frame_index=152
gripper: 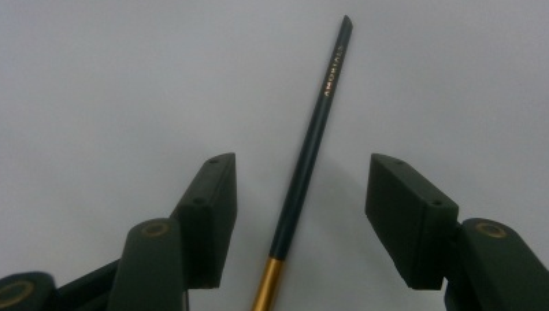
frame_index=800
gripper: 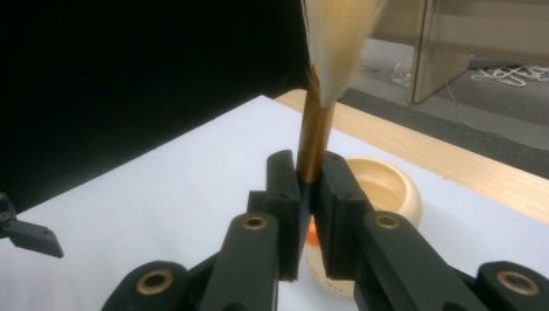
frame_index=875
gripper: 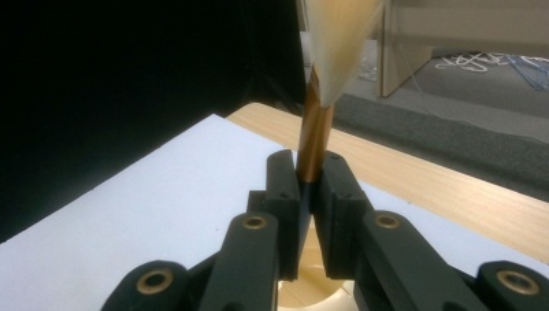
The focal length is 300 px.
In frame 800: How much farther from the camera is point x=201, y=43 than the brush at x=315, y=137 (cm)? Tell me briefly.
Estimated 102.4 cm.

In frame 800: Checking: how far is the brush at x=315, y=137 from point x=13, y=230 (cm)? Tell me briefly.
Just about 25.2 cm.

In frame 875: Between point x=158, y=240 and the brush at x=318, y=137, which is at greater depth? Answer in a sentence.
Point x=158, y=240 is farther.

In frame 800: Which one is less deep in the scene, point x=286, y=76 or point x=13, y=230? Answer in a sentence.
Point x=13, y=230 is closer to the camera.

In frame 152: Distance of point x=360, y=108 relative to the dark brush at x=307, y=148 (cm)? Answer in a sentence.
I get 3.1 cm.

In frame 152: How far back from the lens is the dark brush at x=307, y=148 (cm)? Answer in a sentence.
It's roughly 13.4 cm from the lens.

